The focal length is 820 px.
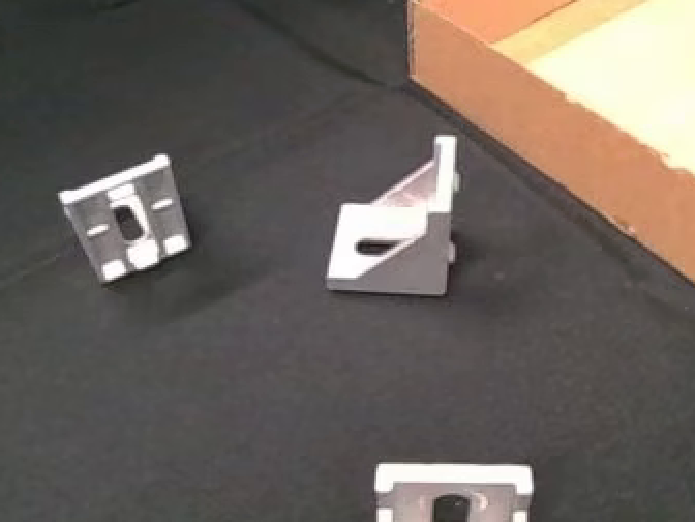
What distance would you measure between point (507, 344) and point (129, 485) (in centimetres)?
12.2

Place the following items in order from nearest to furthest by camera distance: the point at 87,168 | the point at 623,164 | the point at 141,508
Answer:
1. the point at 141,508
2. the point at 623,164
3. the point at 87,168

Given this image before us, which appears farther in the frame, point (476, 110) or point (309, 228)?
point (476, 110)

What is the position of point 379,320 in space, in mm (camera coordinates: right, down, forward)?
(11, 19, 266)

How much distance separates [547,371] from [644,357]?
0.102ft

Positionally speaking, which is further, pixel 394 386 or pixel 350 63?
pixel 350 63

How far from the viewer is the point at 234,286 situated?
0.915ft

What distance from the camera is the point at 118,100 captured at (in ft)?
1.150

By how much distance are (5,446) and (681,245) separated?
0.222 m

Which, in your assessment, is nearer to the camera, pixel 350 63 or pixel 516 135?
pixel 516 135

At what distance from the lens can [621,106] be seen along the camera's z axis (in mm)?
331

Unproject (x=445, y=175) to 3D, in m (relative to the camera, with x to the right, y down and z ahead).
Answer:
(0.030, -0.026, 0.252)

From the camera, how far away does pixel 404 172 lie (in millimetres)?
313

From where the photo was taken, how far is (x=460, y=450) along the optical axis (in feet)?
0.767

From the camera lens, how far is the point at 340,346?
26.0 centimetres

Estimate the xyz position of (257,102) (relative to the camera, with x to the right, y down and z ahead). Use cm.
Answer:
(-3.8, -6.6, 34.5)

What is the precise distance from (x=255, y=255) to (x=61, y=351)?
0.072m

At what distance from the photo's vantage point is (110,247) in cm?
27.0

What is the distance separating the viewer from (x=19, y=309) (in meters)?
0.276

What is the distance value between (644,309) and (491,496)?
4.19 inches

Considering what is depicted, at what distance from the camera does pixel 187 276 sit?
283 mm

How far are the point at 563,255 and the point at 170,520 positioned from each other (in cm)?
15.5

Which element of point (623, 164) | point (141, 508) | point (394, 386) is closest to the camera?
point (141, 508)
